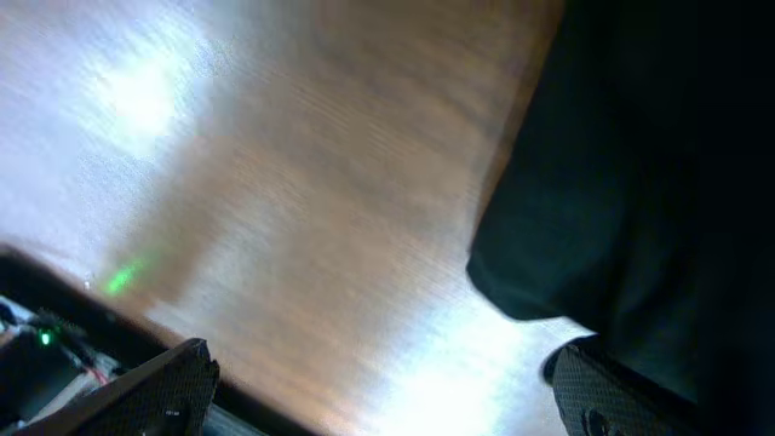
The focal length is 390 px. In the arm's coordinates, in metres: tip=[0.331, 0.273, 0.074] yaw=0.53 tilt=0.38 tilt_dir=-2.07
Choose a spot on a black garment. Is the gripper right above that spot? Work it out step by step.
Black garment: at (630, 182)
Spot straight below the gripper: (450, 192)
Error right in the picture ≈ 0.058 m
Error up in the picture ≈ 0.018 m
Picture right, in the arm's axes = (cos(yaw), sin(yaw)) = (cos(0.53), sin(0.53)) = (0.863, 0.506)
Picture up, in the arm's axes = (-sin(yaw), cos(yaw)) = (-0.506, 0.863)
Move = error right × picture right + error up × picture up = 0.058 × (0.863, 0.506) + 0.018 × (-0.506, 0.863) = (0.041, 0.045) m
New position = tip + move = (0.331, 0.273) + (0.041, 0.045) = (0.372, 0.318) m
Length of the move = √(0.041² + 0.045²) = 0.061 m
Lined up (within 0.02 m)? 0.061 ≥ 0.02, so no
